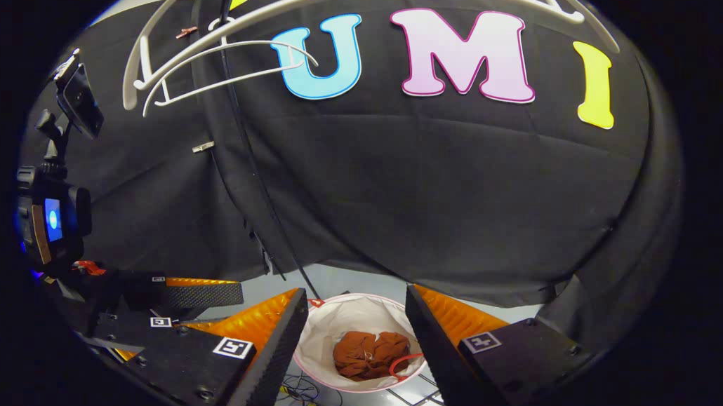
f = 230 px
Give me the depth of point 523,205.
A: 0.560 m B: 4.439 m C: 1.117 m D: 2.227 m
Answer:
A
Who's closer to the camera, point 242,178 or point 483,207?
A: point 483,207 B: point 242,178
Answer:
A
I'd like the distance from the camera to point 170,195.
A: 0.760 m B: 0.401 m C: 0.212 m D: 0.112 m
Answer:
A
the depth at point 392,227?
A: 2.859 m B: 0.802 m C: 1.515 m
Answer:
B
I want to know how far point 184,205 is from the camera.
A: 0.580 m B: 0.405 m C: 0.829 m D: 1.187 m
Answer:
C
